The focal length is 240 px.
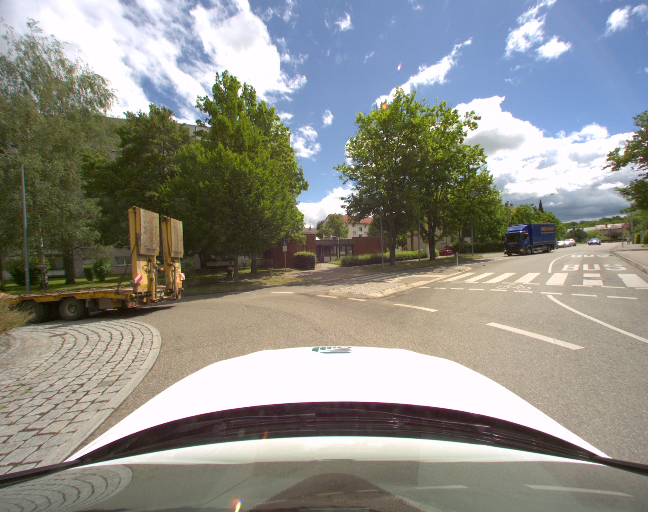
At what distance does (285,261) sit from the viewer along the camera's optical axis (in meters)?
29.4

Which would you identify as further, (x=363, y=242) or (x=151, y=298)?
(x=363, y=242)

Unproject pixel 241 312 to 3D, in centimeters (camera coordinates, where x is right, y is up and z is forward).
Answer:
(-272, -178, 759)

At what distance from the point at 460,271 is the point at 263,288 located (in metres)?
12.4

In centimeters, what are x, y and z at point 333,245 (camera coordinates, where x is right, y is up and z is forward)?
(79, 128, 3521)

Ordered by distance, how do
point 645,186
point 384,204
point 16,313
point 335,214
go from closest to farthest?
1. point 16,313
2. point 384,204
3. point 645,186
4. point 335,214

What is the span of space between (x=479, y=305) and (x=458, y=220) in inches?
927

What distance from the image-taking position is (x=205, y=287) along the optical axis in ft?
54.0

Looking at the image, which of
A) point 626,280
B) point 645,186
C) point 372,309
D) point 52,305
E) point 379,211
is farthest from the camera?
point 645,186

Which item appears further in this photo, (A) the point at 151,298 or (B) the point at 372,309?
(A) the point at 151,298

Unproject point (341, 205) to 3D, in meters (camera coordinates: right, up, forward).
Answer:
(1.19, 4.51, 22.47)

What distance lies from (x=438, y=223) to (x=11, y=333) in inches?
1111

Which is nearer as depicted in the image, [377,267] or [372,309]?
[372,309]

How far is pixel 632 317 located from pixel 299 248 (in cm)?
2698

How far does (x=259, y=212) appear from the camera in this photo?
13.9 m

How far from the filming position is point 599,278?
966 centimetres

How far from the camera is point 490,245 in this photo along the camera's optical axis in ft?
145

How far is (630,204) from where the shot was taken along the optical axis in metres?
28.2

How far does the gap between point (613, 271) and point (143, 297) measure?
19.5 metres

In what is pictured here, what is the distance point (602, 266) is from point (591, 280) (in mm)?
5964

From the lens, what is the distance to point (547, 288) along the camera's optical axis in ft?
27.5

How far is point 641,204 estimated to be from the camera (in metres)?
27.7

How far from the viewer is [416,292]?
954cm
